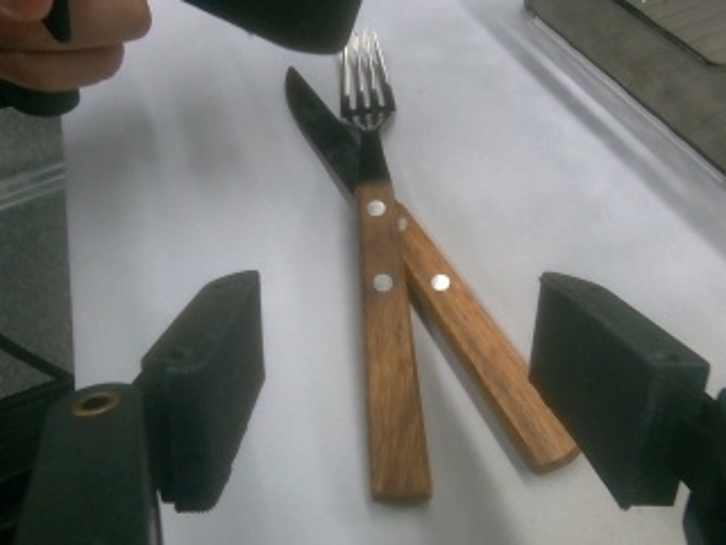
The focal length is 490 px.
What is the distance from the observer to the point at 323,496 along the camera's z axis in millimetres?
136

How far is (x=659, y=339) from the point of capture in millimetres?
73

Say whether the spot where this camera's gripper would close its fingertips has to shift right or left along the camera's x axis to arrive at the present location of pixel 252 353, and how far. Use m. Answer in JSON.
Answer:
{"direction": "left", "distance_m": 0.027}

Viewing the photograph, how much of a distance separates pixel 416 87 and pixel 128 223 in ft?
0.45

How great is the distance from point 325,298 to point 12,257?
1123 mm

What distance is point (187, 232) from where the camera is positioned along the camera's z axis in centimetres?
19.0

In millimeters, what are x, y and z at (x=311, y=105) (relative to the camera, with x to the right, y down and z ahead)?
(-23, -73, 216)

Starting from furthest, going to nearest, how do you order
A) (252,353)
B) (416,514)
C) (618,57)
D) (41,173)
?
(41,173)
(618,57)
(416,514)
(252,353)

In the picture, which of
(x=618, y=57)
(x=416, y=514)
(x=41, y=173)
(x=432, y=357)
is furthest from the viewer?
(x=41, y=173)

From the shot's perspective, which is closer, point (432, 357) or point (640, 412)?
point (640, 412)

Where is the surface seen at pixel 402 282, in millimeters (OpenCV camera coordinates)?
(12, 3, 152)

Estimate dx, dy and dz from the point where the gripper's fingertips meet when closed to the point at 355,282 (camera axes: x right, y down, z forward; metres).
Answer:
(-0.009, -0.003, 0.060)

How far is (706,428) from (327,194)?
15.2cm

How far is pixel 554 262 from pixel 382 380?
76mm

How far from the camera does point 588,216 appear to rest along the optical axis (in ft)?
0.59

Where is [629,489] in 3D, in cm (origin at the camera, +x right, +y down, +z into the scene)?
(3.9, 3.2, 7.2)

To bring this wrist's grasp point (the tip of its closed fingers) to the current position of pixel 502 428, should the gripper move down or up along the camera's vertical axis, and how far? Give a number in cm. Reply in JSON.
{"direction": "down", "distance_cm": 3.8}

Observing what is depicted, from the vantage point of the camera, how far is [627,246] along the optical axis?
0.564ft

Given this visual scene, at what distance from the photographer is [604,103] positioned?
210mm

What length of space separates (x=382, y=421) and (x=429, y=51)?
182 mm

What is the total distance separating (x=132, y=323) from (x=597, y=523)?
6.09 inches

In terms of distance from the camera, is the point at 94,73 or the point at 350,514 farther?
the point at 94,73

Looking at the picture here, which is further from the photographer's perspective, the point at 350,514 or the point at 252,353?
the point at 350,514

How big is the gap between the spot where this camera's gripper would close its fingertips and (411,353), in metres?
0.04

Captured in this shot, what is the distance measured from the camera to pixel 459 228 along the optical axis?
181mm

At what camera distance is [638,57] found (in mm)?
196

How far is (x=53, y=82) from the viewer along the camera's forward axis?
150 mm
